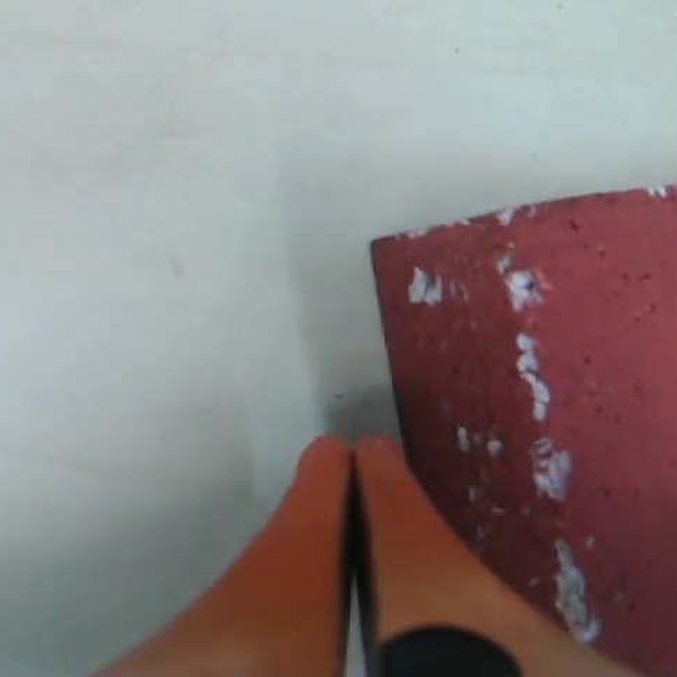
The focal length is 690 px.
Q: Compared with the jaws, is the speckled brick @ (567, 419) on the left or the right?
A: For alignment with the speckled brick @ (567, 419), the direction of travel is right.
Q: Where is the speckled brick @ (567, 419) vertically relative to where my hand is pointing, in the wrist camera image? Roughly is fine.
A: For the arm to point straight at the speckled brick @ (567, 419), its up/down shift in the gripper's own frame is 16 millimeters up.
